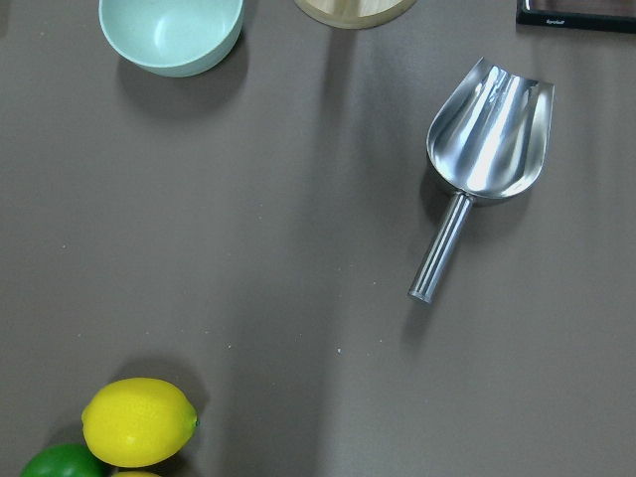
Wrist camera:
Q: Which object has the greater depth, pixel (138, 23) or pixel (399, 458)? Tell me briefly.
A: Pixel (138, 23) is further away.
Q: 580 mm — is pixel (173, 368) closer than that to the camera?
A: Yep.
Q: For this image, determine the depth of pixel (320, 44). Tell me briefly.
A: The camera is 458 mm from pixel (320, 44).
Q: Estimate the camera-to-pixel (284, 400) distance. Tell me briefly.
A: It's roughly 401 mm from the lens.
